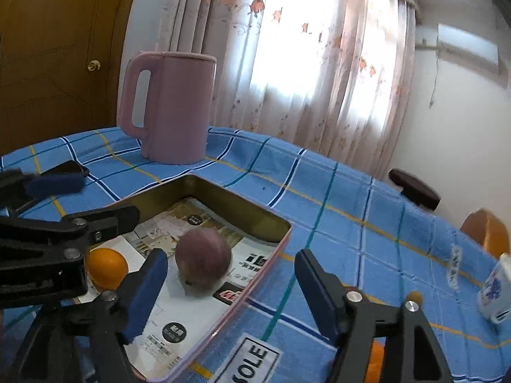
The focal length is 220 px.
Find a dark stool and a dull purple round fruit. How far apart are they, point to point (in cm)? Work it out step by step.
Dark stool: at (415, 189), depth: about 137.5 cm
Dull purple round fruit: at (202, 254), depth: about 16.4 cm
Difference across the image: about 163.2 cm
Depth difference = 137.5 - 16.4 = 121.1 cm
Distance = sqrt(difference across the image^2 + depth difference^2) = sqrt(163.2^2 + 121.1^2) = 203.2 cm
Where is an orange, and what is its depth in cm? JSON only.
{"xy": [106, 266], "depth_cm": 14.2}
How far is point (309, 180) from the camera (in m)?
0.38
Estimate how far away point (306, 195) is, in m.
0.37
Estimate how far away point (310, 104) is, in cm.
125.4
